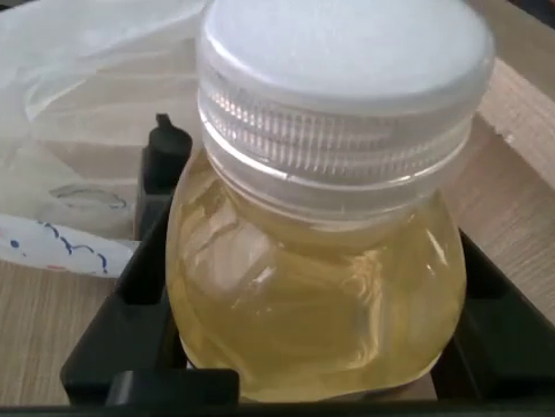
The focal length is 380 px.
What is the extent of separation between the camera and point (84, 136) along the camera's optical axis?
0.39 meters

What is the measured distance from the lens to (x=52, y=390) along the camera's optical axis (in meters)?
0.25

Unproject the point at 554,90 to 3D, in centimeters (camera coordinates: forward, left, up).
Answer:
(18.0, -13.0, 5.5)

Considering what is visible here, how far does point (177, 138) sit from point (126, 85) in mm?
150

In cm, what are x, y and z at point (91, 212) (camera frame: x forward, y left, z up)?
(35.4, 17.9, -0.4)

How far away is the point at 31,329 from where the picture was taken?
0.27 m

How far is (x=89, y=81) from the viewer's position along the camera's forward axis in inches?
14.02

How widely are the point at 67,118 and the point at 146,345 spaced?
0.37 meters

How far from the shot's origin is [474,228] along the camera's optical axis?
0.37 meters

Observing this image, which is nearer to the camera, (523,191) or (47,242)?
(47,242)

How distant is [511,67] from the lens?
0.19m

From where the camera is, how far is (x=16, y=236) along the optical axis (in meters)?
0.23

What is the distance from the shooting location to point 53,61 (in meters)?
0.28

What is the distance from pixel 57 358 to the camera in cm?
26.2

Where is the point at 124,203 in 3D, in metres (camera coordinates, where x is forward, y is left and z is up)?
(0.377, 0.156, 0.006)

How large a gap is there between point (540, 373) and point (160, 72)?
380 mm

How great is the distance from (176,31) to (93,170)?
0.18 meters

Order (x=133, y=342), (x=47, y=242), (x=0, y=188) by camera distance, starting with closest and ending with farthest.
(x=133, y=342)
(x=47, y=242)
(x=0, y=188)

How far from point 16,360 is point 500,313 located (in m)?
0.30

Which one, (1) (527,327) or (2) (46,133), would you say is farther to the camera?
(2) (46,133)

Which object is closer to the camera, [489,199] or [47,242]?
[47,242]

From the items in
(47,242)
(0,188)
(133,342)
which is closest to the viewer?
(133,342)

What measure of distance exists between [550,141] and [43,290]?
343mm
